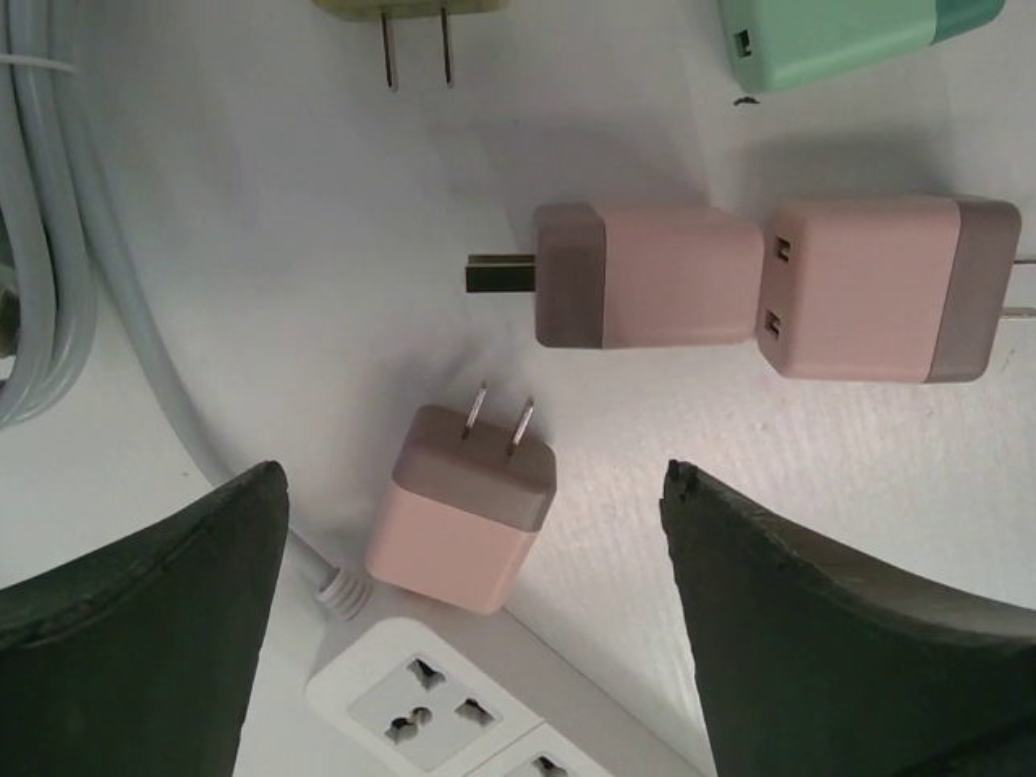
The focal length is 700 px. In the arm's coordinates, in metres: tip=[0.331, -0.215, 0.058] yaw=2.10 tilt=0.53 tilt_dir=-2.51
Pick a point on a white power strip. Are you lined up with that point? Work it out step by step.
White power strip: pixel (441, 683)
Spot straight below the gripper: (486, 394)
Error right in the picture ≈ -0.012 m
Error up in the picture ≈ -0.078 m
Picture right, in the arm's axes = (cos(yaw), sin(yaw)) = (cos(2.10), sin(2.10)) = (-0.505, 0.863)
Picture up, in the arm's axes = (-sin(yaw), cos(yaw)) = (-0.863, -0.505)
Move = error right × picture right + error up × picture up = -0.012 × (-0.505, 0.863) + (-0.078) × (-0.863, -0.505) = (0.073, 0.029) m
New position = tip + move = (0.331, -0.215) + (0.073, 0.029) = (0.404, -0.186) m
Distance to move = √(0.073² + 0.029²) = 0.079 m
Lined up (within 0.02 m)? 0.079 ≥ 0.02, so no
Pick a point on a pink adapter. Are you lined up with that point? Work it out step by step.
Pink adapter: pixel (475, 473)
Spot straight below the gripper: (486, 394)
Error right in the picture ≈ -0.001 m
Error up in the picture ≈ -0.012 m
Picture right, in the arm's axes = (cos(yaw), sin(yaw)) = (cos(2.10), sin(2.10)) = (-0.505, 0.863)
Picture up, in the arm's axes = (-sin(yaw), cos(yaw)) = (-0.863, -0.505)
Move = error right × picture right + error up × picture up = -0.001 × (-0.505, 0.863) + (-0.012) × (-0.863, -0.505) = (0.011, 0.005) m
New position = tip + move = (0.331, -0.215) + (0.011, 0.005) = (0.342, -0.210) m
Distance to move = √(0.011² + 0.005²) = 0.012 m
Lined up (within 0.02 m)? 0.012 < 0.02, so yes
